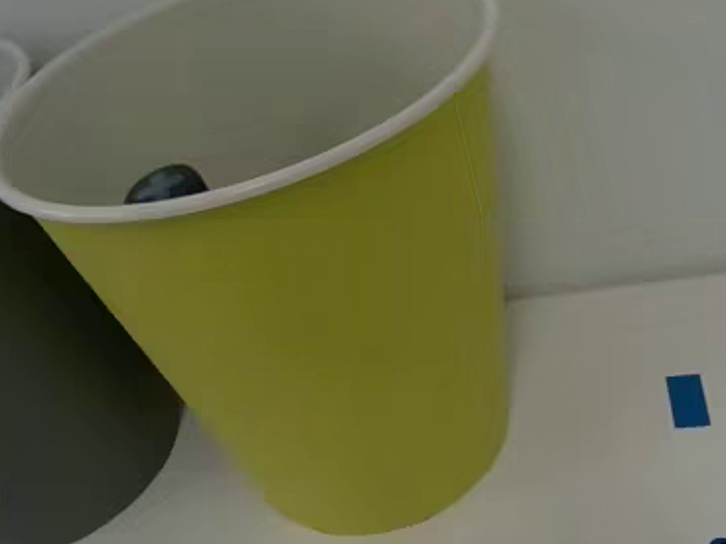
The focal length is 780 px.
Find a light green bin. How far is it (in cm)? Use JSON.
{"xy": [324, 304], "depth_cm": 28.1}
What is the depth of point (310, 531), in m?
0.421
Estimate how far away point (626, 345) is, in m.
0.472
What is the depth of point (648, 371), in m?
0.453
